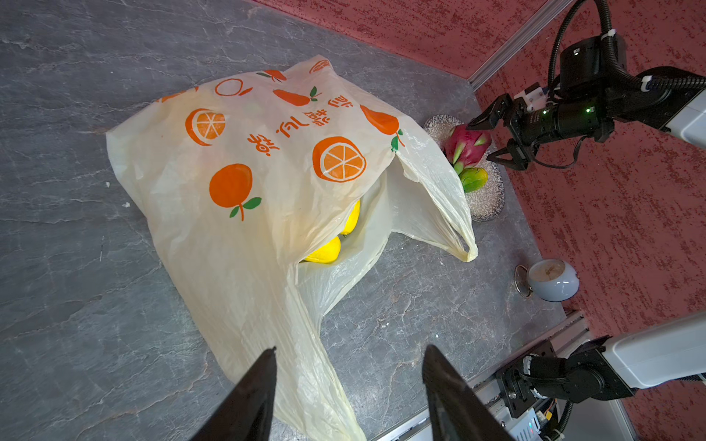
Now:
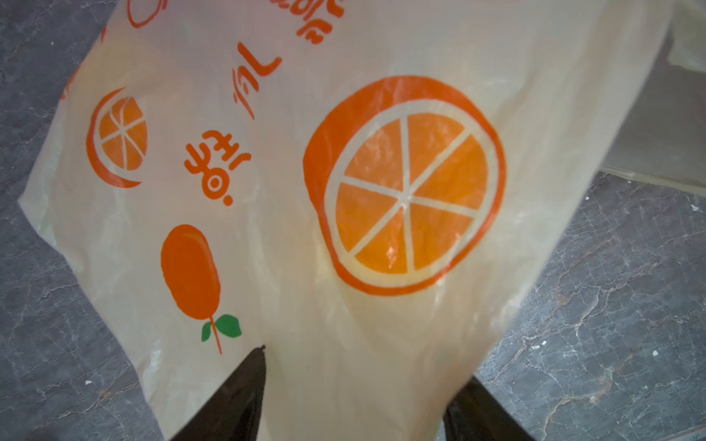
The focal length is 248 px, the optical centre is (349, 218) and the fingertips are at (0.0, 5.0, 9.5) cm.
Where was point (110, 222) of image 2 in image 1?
[187, 156]
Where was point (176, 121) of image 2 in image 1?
[245, 127]
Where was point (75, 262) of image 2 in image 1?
[141, 171]
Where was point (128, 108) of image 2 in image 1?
[217, 116]
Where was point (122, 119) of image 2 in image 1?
[212, 118]
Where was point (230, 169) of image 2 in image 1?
[269, 147]
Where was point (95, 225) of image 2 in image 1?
[173, 155]
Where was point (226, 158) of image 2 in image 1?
[268, 144]
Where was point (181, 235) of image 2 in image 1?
[237, 169]
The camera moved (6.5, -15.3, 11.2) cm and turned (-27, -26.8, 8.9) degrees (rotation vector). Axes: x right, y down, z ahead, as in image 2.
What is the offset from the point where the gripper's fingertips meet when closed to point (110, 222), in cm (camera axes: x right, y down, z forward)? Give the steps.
In image 1: (187, 156)
Lens distortion: small
Without the rotation = (187, 156) rotated by (27, 26.8, -8.9) degrees = (289, 52)
Parallax in x = 289 - 110 = 179 px
Pixels from centre = 289 - 349 = -60 px
Depth = (focal length * move right - pixels from centre * move ahead) / parallax = (248 * 6.5 - (-60) * 11.2) / 179 = (1612 - (-672)) / 179 = 2284 / 179 = 12.8 cm
Right of the camera = (x - centre x) * depth / focal length = (110 - 349) * 12.8 / 248 = -12.3 cm
Down from the camera = (y - centre y) * depth / focal length = (222 - 218) * 12.8 / 248 = 0.2 cm
Offset = (right, down, depth) - fingertips = (-12.3, 0.2, 12.8) - (0.0, 5.0, 9.5) = (-12.3, -4.8, 3.3) cm
Between the fingers? no
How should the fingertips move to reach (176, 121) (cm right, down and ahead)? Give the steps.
In image 1: (245, 127)
Lens distortion: small
Without the rotation = (245, 127) rotated by (27, 26.8, -8.9) degrees = (330, -13)
Parallax in x = 330 - 176 = 154 px
Pixels from centre = 330 - 349 = -19 px
Depth = (focal length * move right - pixels from centre * move ahead) / parallax = (248 * 6.5 - (-19) * 11.2) / 154 = (1612 - (-212.8)) / 154 = 1824.8 / 154 = 11.8 cm
Right of the camera ~ -8.3 cm
Down from the camera ~ -4.4 cm
Offset = (right, down, depth) - fingertips = (-8.3, -4.4, 11.8) - (0.0, 5.0, 9.5) = (-8.3, -9.4, 2.3) cm
Between the fingers? no
